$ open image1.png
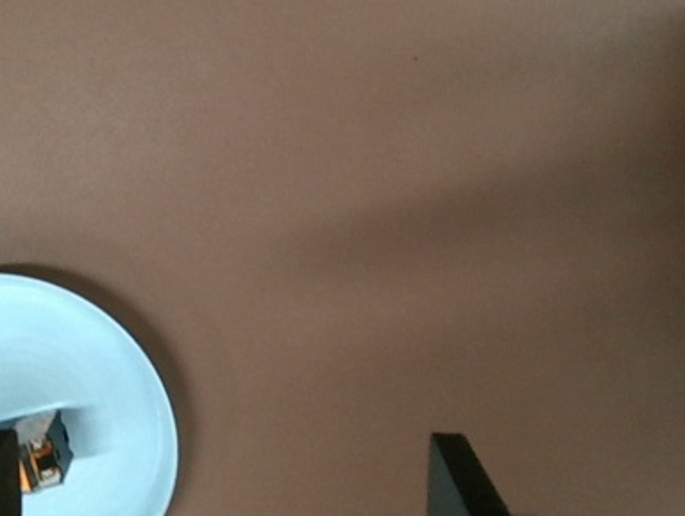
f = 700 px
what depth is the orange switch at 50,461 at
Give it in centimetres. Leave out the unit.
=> 34.7
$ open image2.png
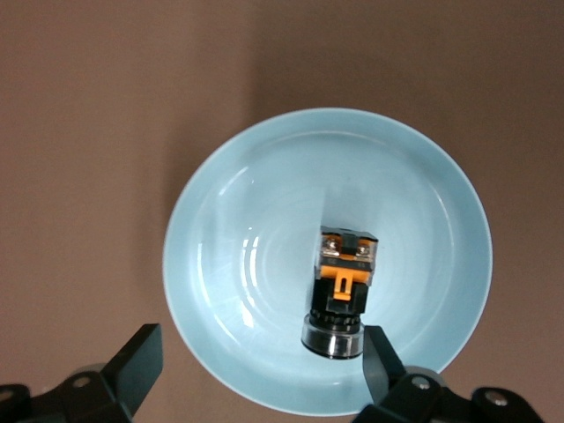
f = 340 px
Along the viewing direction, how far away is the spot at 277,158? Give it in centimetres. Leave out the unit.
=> 19.0
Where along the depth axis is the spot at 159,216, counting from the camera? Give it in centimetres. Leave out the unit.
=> 20.5
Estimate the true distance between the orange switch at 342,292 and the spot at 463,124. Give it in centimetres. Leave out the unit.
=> 11.5
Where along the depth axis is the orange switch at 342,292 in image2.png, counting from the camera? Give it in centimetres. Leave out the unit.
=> 17.4
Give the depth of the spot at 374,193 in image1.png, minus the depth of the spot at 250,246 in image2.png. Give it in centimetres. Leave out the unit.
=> 15.4
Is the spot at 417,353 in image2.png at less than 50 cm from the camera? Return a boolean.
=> True
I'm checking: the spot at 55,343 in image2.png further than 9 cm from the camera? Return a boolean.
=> True
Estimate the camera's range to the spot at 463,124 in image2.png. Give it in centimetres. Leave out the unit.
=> 19.0
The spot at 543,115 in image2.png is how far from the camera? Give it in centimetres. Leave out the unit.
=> 18.8
